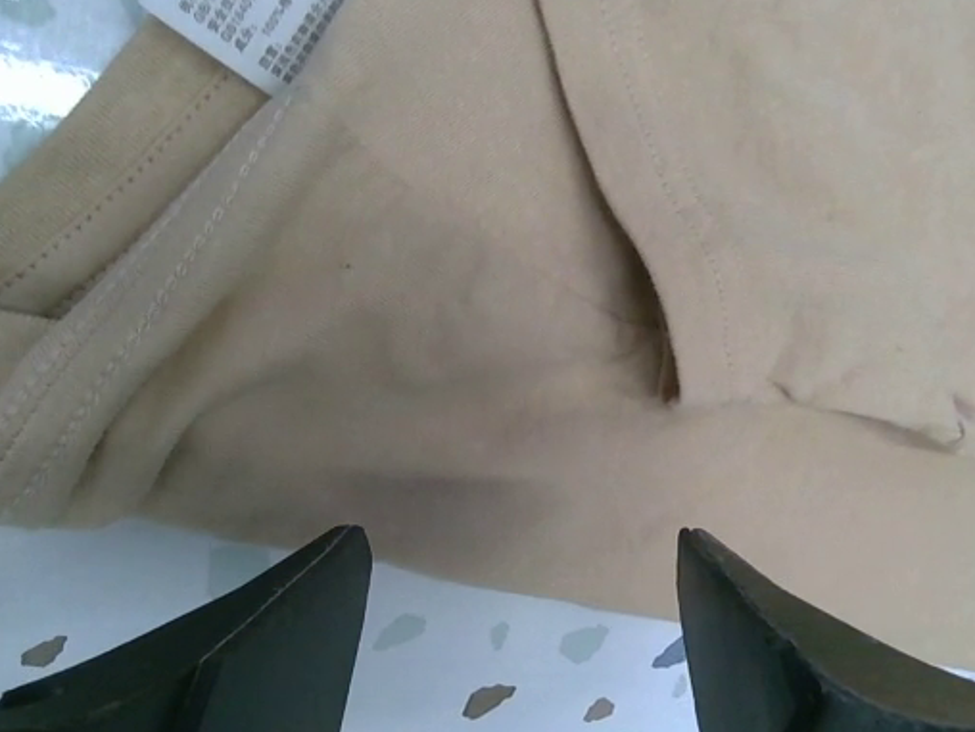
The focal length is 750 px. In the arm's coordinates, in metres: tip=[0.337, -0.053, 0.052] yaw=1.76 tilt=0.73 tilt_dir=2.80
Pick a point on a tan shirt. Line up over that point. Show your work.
Tan shirt: at (601, 250)
Where the gripper would land: (457, 483)
Offset right in the image ≈ 0.038 m
Offset up in the image ≈ 0.056 m
Image right, in the arm's axes = (cos(yaw), sin(yaw)) = (cos(1.76), sin(1.76)) = (-0.188, 0.982)
Image up, in the arm's axes = (-sin(yaw), cos(yaw)) = (-0.982, -0.188)
Move = offset right × image right + offset up × image up = 0.038 × (-0.188, 0.982) + 0.056 × (-0.982, -0.188) = (-0.062, 0.027) m
Target = tip + move = (0.337, -0.053) + (-0.062, 0.027) = (0.275, -0.026) m
Distance to move = √((-0.062)² + 0.027²) = 0.068 m
Lined up to begin with (within 0.02 m)? 0.068 ≥ 0.02, so no
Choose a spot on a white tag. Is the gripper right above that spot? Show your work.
White tag: at (256, 10)
Where the gripper would land: (457, 483)
Offset right in the image ≈ -0.039 m
Offset up in the image ≈ 0.097 m
Image right, in the arm's axes = (cos(yaw), sin(yaw)) = (cos(1.76), sin(1.76)) = (-0.188, 0.982)
Image up, in the arm's axes = (-sin(yaw), cos(yaw)) = (-0.982, -0.188)
Move = offset right × image right + offset up × image up = -0.039 × (-0.188, 0.982) + 0.097 × (-0.982, -0.188) = (-0.088, -0.057) m
Target = tip + move = (0.337, -0.053) + (-0.088, -0.057) = (0.249, -0.110) m
Distance to move = √((-0.088)² + (-0.057)²) = 0.105 m
Lined up (within 0.02 m)? 0.105 ≥ 0.02, so no
